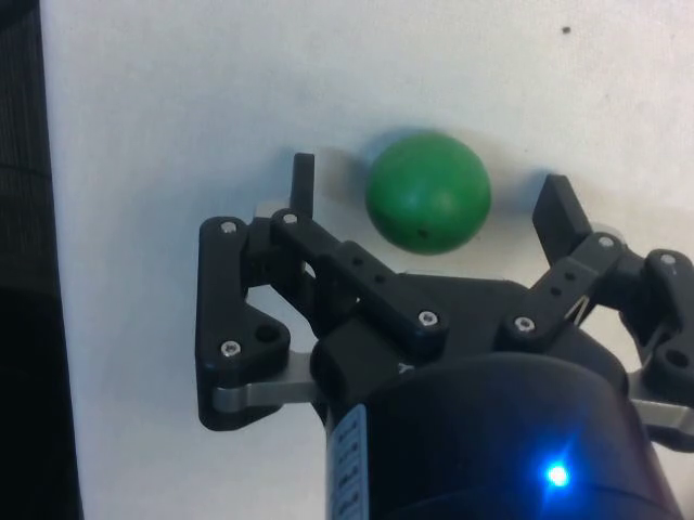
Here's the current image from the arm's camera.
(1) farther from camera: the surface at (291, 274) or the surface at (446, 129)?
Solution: the surface at (446, 129)
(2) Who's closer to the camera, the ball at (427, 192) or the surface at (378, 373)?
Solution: the surface at (378, 373)
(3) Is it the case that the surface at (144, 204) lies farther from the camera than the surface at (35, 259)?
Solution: nope
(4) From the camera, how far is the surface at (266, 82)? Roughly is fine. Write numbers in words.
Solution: twenty-three centimetres
